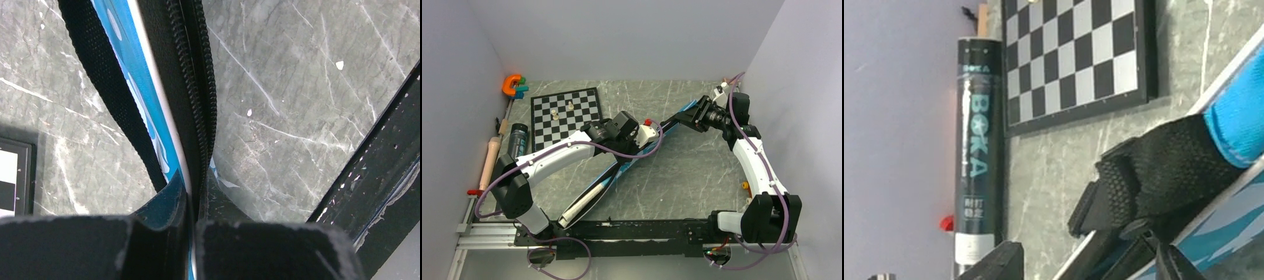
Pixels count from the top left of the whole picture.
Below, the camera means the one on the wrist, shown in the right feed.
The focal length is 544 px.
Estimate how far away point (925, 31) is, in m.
0.848
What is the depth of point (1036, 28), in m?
0.655
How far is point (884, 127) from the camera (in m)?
0.839
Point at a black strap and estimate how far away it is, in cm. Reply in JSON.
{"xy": [1150, 181], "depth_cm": 15.1}
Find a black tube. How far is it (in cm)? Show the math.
Location: (978, 138)
Edges: (957, 155), (1004, 156)
Size in the image = sqrt((1004 - 957)**2 + (156 - 155)**2) = 47 px
True size ~ 6.6 cm
Depth = focal length * true size / size in the image = 544 * 6.6 / 47 = 76.4 cm
